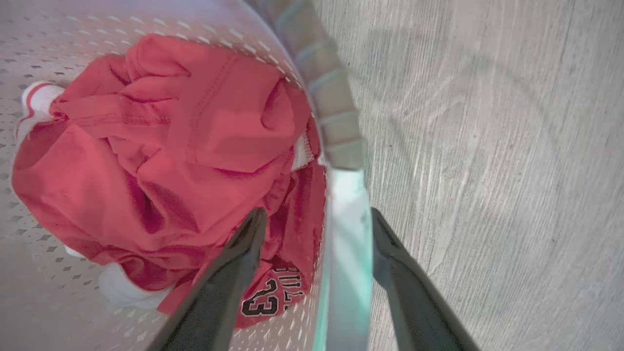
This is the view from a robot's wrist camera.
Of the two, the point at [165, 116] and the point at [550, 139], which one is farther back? the point at [550, 139]
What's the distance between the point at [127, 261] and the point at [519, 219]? 32.2 centimeters
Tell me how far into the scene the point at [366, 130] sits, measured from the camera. 20.4 centimeters
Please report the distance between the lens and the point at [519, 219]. 20.3 centimeters
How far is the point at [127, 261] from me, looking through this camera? 17.6 centimeters
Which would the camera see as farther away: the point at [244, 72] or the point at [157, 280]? the point at [157, 280]
